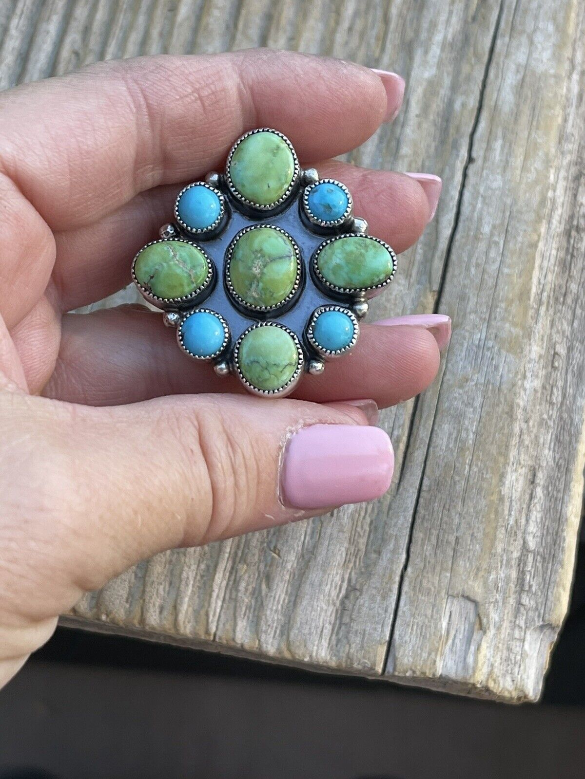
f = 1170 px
Give an estimate of the distance between the sterling silver setting @ (302,289) and the round blue turquoise stone @ (203,333). In millimetres, please. Just the number.
17
What would you say the width of the sterling silver setting @ (302,289) is (millimetres)? Just the number.
34
will need to grip the oval green turquoise stone @ (263,267), how wide is it
In millimetres, please. Just the number.
10
